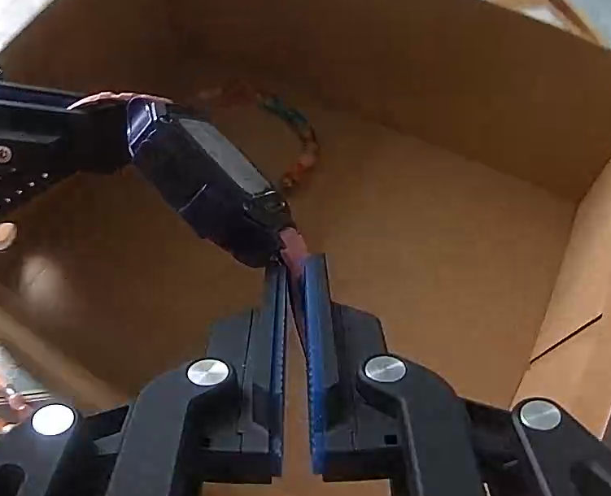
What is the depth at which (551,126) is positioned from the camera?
0.777 ft

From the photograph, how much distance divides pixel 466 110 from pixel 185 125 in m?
0.19

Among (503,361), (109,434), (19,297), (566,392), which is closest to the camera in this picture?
(109,434)

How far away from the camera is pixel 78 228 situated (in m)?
0.29

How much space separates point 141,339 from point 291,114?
16.9cm

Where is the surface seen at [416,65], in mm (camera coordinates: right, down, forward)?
(62, -98, 254)

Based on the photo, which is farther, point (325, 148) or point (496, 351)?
point (325, 148)

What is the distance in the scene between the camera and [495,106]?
248mm

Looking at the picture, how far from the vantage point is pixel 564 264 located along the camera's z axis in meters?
0.26

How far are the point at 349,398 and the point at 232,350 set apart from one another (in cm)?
2.4

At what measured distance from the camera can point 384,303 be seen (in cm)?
26.4

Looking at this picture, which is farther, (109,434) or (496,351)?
(496,351)

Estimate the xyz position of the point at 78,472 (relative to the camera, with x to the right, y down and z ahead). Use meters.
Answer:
(-0.033, 0.036, 0.066)

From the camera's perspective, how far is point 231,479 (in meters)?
0.08

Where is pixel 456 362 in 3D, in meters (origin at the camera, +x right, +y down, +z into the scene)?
(0.077, 0.061, 0.248)

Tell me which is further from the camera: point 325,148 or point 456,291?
point 325,148

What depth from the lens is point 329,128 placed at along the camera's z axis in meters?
0.31

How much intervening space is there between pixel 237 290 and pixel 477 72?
17.3 cm

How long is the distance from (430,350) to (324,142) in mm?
142

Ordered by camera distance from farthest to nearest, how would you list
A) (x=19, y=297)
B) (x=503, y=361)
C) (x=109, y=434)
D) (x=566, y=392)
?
(x=19, y=297), (x=503, y=361), (x=566, y=392), (x=109, y=434)

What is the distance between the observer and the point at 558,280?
256 mm

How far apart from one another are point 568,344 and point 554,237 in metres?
0.09

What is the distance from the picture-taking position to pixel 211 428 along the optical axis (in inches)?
3.06
